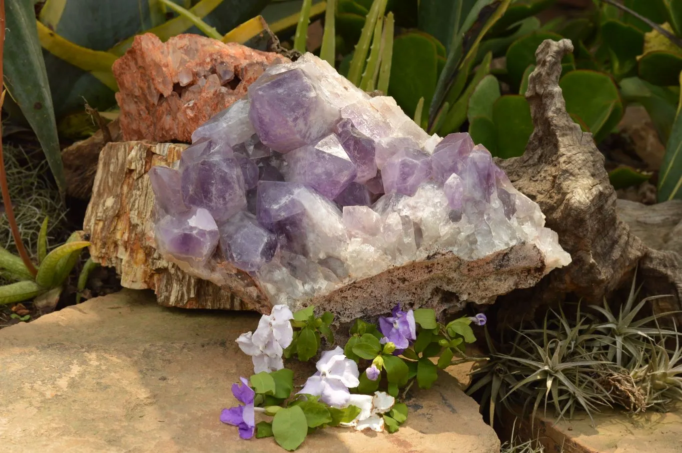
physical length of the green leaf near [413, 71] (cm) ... 9.5
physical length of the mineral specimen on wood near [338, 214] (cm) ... 32.8
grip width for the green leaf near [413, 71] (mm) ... 52
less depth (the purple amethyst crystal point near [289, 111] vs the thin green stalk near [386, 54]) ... purple amethyst crystal point
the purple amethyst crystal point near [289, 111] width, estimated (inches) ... 2.9
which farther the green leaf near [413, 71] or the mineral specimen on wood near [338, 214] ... green leaf
